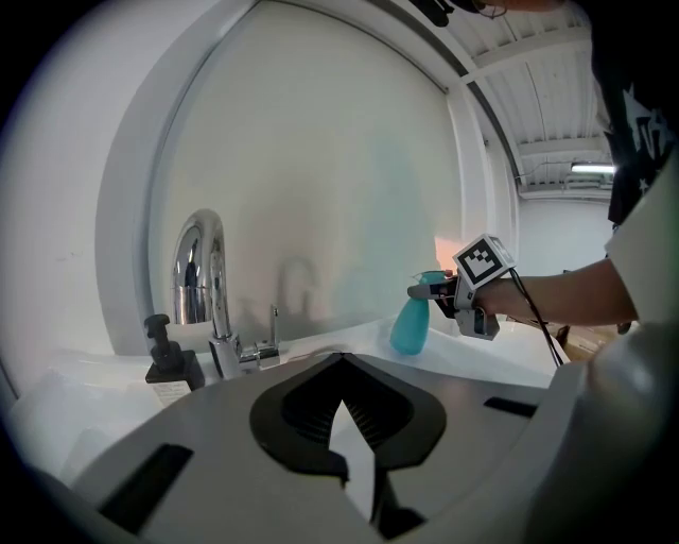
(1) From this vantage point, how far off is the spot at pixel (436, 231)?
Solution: 78.3 cm
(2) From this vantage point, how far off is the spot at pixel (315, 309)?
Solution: 47.2 cm
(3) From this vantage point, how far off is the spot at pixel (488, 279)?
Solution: 20.4 cm
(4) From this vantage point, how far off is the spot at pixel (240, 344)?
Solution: 20.6 cm
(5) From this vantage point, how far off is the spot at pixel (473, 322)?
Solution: 24.0 cm
